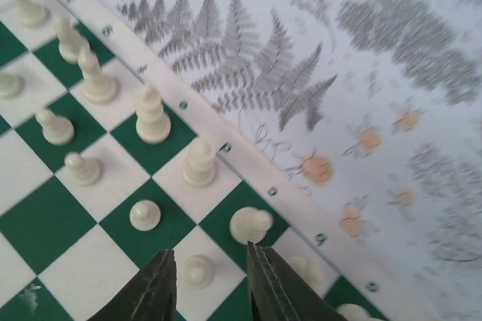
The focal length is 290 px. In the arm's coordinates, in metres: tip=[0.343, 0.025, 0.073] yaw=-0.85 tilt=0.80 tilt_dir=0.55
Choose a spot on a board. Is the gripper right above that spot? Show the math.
Board: at (38, 250)
Spot straight below the gripper: (201, 265)
Gap right in the picture ≈ -0.082 m
Gap up in the picture ≈ 0.007 m
Picture right, in the arm's axes = (cos(yaw), sin(yaw)) = (cos(-0.85), sin(-0.85)) = (0.660, -0.751)
Picture up, in the arm's axes = (-sin(yaw), cos(yaw)) = (0.751, 0.660)
Move = gap right × picture right + gap up × picture up = -0.082 × (0.660, -0.751) + 0.007 × (0.751, 0.660) = (-0.049, 0.066) m
Goal = tip + move = (0.343, 0.025) + (-0.049, 0.066) = (0.294, 0.091) m
Length of the move = √((-0.049)² + 0.066²) = 0.082 m
Lined up (within 0.02 m)? 0.082 ≥ 0.02, so no
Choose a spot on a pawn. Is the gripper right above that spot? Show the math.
Pawn: at (84, 167)
Spot straight below the gripper: (201, 265)
Gap right in the picture ≈ -0.061 m
Gap up in the picture ≈ 0.046 m
Picture right, in the arm's axes = (cos(yaw), sin(yaw)) = (cos(-0.85), sin(-0.85)) = (0.660, -0.751)
Picture up, in the arm's axes = (-sin(yaw), cos(yaw)) = (0.751, 0.660)
Move = gap right × picture right + gap up × picture up = -0.061 × (0.660, -0.751) + 0.046 × (0.751, 0.660) = (-0.006, 0.076) m
Goal = tip + move = (0.343, 0.025) + (-0.006, 0.076) = (0.337, 0.101) m
Length of the move = √((-0.006)² + 0.076²) = 0.076 m
Lined up (within 0.02 m)? 0.076 ≥ 0.02, so no
